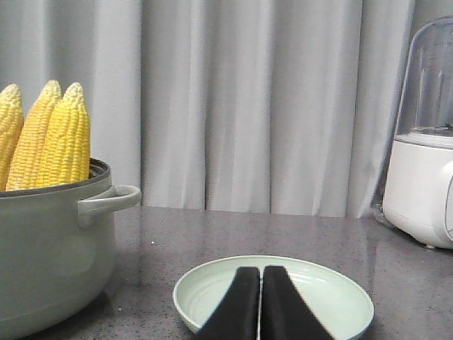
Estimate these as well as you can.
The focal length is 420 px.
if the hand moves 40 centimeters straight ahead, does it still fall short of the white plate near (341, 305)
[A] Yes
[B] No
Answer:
[B]
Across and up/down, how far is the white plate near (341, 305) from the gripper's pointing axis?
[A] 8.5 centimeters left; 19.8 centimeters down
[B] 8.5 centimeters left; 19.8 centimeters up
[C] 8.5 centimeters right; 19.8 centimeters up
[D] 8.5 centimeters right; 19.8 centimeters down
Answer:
[D]
